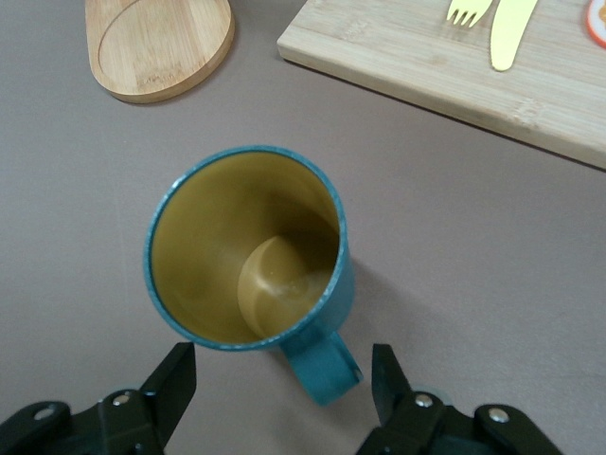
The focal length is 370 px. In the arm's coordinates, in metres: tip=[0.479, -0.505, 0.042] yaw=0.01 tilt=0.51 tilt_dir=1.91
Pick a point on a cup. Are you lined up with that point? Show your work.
Cup: pixel (247, 263)
Spot straight below the gripper: (304, 372)
Error right in the picture ≈ -0.030 m
Error up in the picture ≈ 0.062 m
Picture right, in the arm's axes = (cos(yaw), sin(yaw)) = (cos(0.01), sin(0.01)) = (1.000, 0.010)
Picture up, in the arm's axes = (-sin(yaw), cos(yaw)) = (-0.010, 1.000)
Move = error right × picture right + error up × picture up = -0.030 × (1.000, 0.010) + 0.062 × (-0.010, 1.000) = (-0.031, 0.062) m
Goal = tip + move = (0.479, -0.505) + (-0.031, 0.062) = (0.448, -0.443) m
Distance to move = √((-0.031)² + 0.062²) = 0.069 m
Lined up (within 0.02 m)? 0.069 ≥ 0.02, so no
